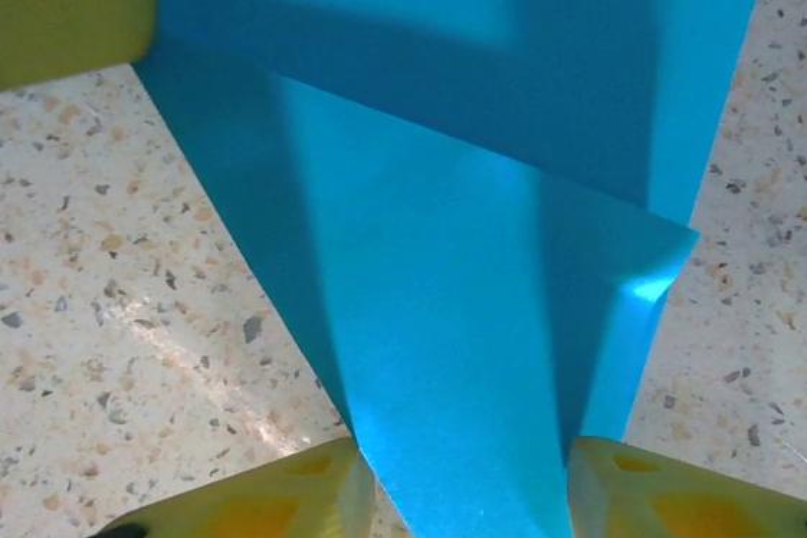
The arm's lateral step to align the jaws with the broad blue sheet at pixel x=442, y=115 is 0.5 cm left.
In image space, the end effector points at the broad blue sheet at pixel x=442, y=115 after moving up.
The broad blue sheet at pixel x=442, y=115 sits 10.3 cm from the camera.
